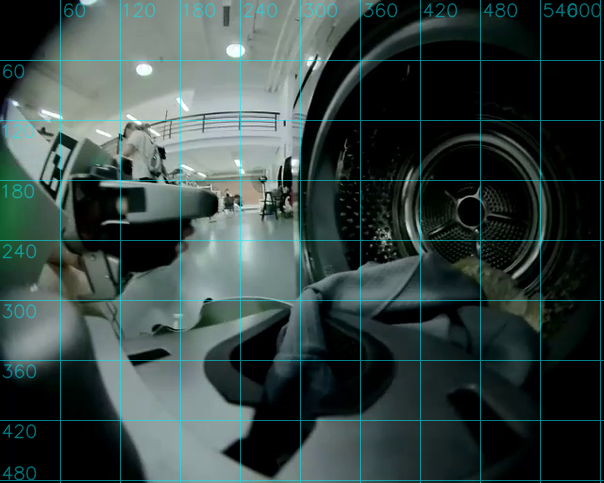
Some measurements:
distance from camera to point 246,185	5.7 m.
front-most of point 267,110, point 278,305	Point 278,305.
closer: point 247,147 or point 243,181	Point 247,147.
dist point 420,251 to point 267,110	5.9 m.
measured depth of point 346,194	0.4 m.
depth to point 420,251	0.5 m.
